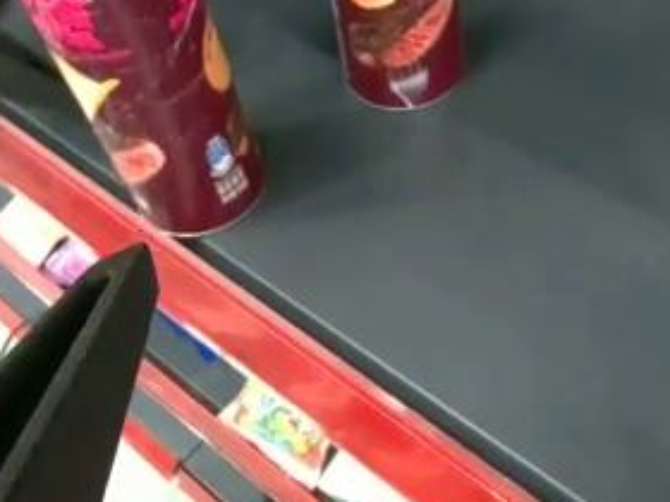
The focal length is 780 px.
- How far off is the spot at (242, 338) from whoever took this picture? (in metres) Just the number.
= 0.360
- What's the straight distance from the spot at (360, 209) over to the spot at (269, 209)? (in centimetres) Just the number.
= 4.4
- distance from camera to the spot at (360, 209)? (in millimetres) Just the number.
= 368
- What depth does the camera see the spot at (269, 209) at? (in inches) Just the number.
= 14.9
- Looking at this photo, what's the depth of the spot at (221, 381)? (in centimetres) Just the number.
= 80.6
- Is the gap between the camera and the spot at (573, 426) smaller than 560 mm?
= yes
